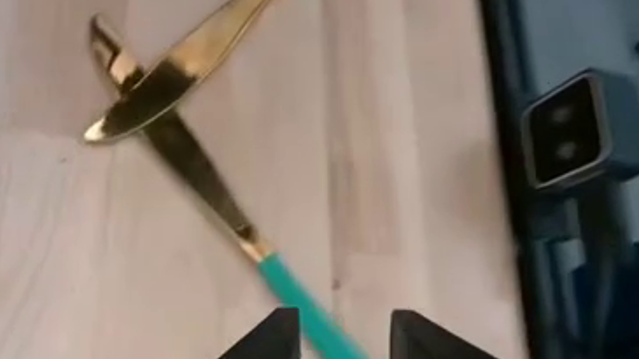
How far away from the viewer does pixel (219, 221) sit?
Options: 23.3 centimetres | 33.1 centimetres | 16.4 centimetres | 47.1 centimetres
23.3 centimetres
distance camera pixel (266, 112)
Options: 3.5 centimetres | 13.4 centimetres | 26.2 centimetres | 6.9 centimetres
26.2 centimetres
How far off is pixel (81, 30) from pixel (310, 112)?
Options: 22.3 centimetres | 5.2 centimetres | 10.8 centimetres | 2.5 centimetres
10.8 centimetres
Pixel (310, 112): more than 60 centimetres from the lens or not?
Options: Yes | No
No
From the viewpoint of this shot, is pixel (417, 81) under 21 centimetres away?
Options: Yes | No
No
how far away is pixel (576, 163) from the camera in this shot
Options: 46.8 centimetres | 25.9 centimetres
25.9 centimetres
